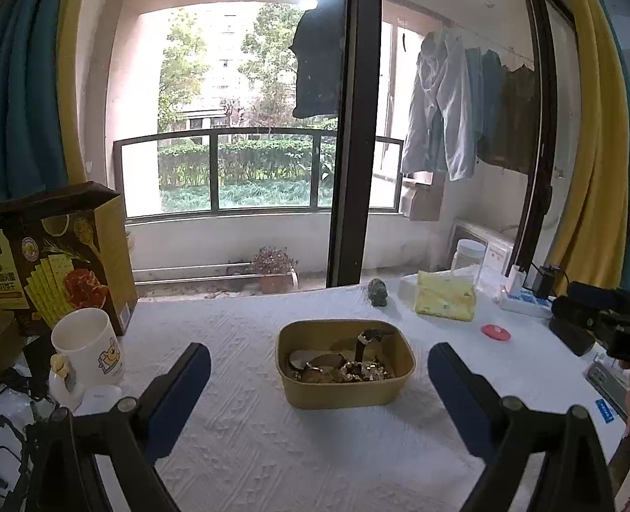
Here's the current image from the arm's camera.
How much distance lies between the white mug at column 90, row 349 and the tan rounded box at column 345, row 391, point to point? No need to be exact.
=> The actual distance between the white mug at column 90, row 349 and the tan rounded box at column 345, row 391 is close to 0.3 m.
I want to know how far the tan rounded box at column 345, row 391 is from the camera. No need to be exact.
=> The picture puts the tan rounded box at column 345, row 391 at a depth of 0.3 m.
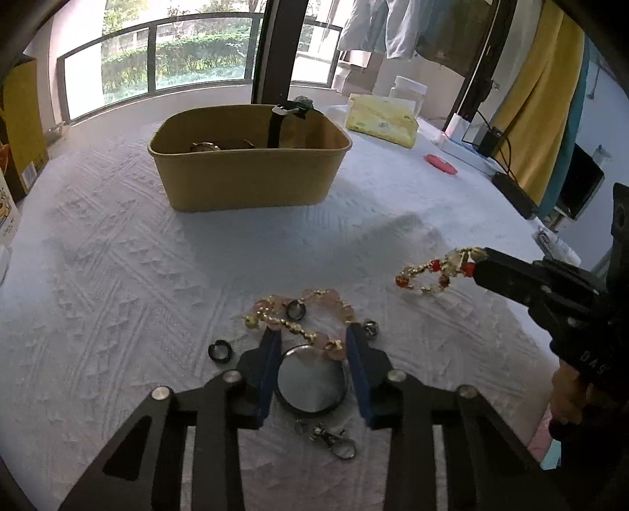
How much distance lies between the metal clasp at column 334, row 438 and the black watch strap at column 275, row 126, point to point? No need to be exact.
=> The actual distance between the metal clasp at column 334, row 438 and the black watch strap at column 275, row 126 is close to 0.2 m.
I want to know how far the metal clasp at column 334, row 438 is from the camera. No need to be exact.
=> The picture puts the metal clasp at column 334, row 438 at a depth of 0.1 m.
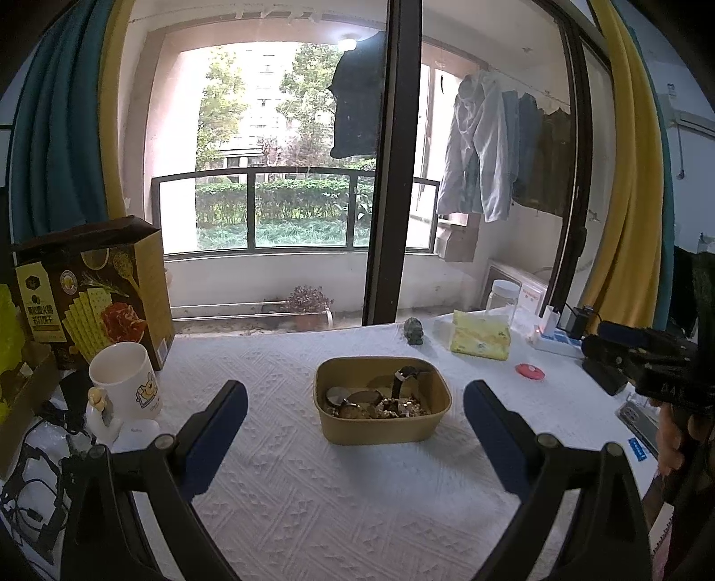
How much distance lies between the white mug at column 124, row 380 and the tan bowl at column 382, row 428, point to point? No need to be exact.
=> The actual distance between the white mug at column 124, row 380 and the tan bowl at column 382, row 428 is close to 0.3 m.
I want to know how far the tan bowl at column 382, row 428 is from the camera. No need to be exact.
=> The picture puts the tan bowl at column 382, row 428 at a depth of 0.3 m.
